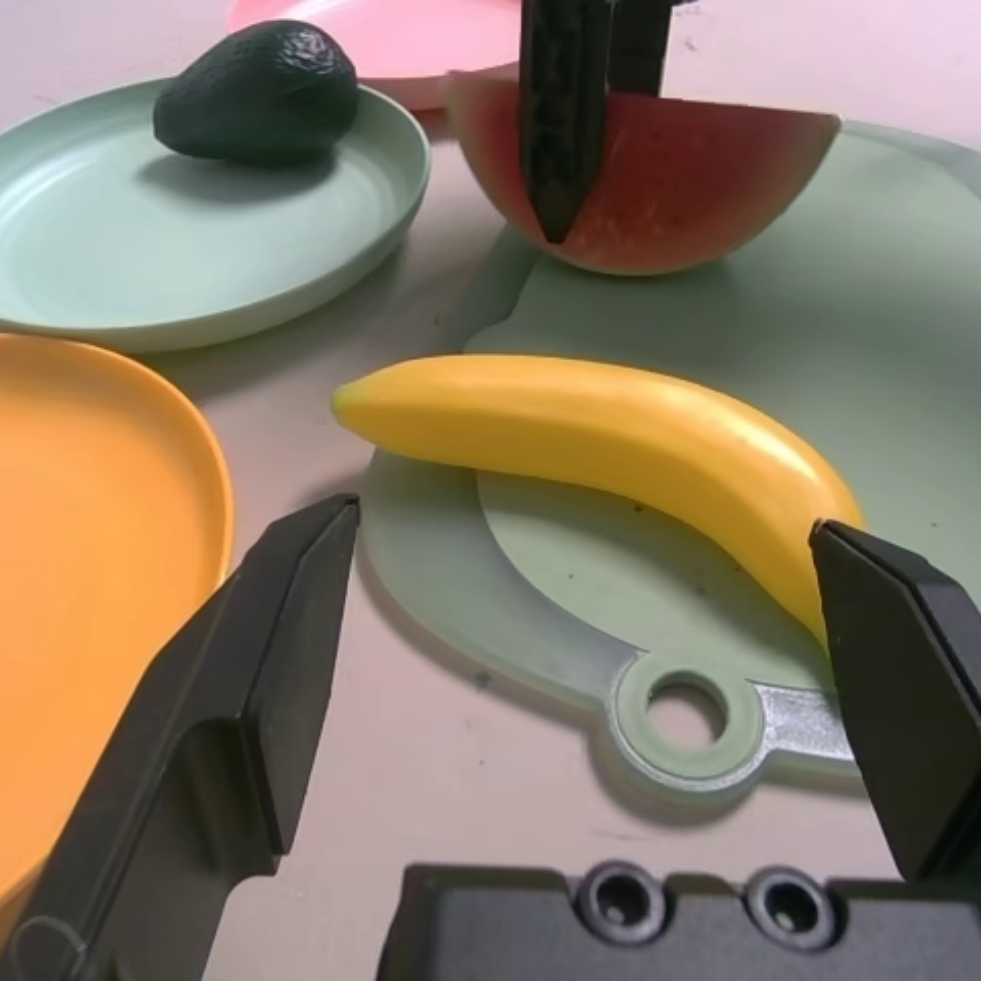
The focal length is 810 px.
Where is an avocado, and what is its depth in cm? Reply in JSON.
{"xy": [258, 92], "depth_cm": 33.6}
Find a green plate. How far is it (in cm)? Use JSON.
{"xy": [90, 234], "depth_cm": 33.5}
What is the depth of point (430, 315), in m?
0.304
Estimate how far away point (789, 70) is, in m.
0.448
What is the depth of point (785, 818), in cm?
18.1
